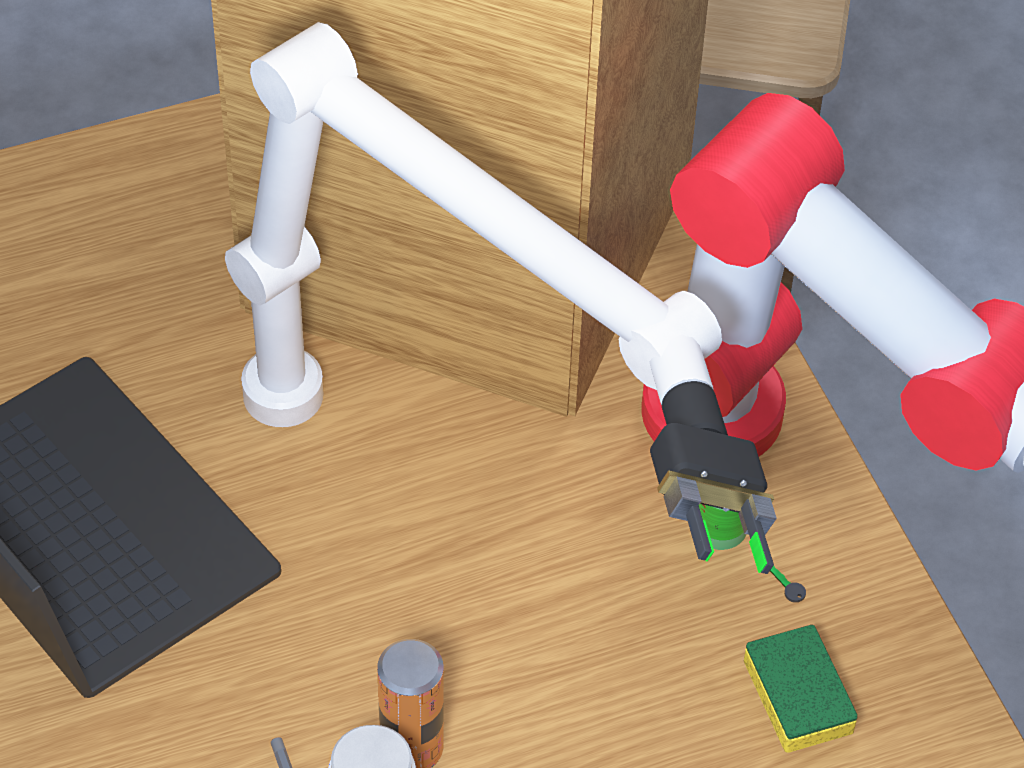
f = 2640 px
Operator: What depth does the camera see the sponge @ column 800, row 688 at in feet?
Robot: ~7.3 feet
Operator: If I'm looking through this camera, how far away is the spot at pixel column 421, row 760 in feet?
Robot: ~7.2 feet
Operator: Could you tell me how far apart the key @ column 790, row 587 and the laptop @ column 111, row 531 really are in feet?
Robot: ~2.0 feet
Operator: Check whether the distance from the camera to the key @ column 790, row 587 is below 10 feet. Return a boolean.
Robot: true
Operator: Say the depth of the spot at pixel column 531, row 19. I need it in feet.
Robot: ~6.8 feet
